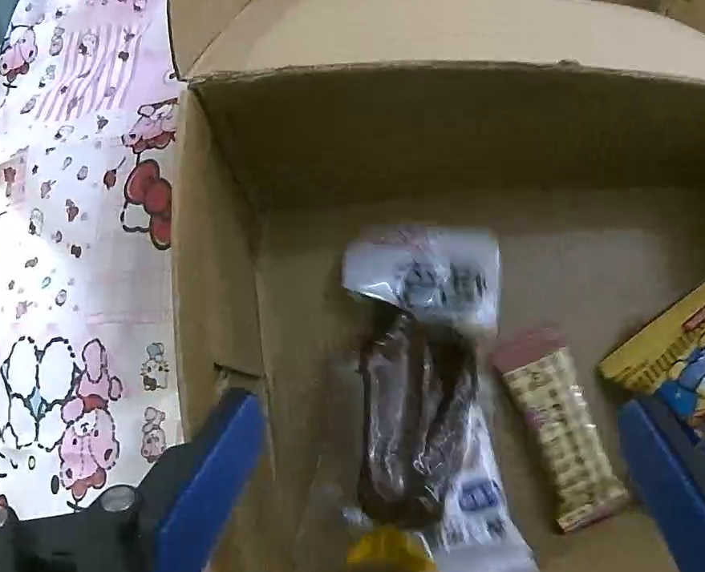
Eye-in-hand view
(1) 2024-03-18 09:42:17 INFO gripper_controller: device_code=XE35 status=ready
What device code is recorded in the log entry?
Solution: The device code is XE35.
(2) how far the point near x=482, y=519 from the spot at x=171, y=400
(in mm) Answer in JSON.
Solution: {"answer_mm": 155}
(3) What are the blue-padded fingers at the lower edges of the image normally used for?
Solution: Gripping and picking up objects.
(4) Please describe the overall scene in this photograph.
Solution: An open container made of brown board holds several wrapped items, including a clear and white package with dark brown contents, a checked bar and a partly visible yellow and blue packet. Pale fabric printed with pink and red cartoon characters lies to the left. Blue-padded gripper fingers extend into view from the lower part of the image.
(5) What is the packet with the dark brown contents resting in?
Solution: It is resting in an open cardboard box.
(6) Now determine: the open cardboard box near x=213, y=247 or the blue-and-yellow snack bag near x=693, y=376, which is farther from the camera? Answer in JSON.
Solution: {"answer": "blue-and-yellow snack bag"}
(7) Where along the depth axis is the point near x=482, y=519, counting from the camera? (in mm) Answer in JSON.
Solution: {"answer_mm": 183}
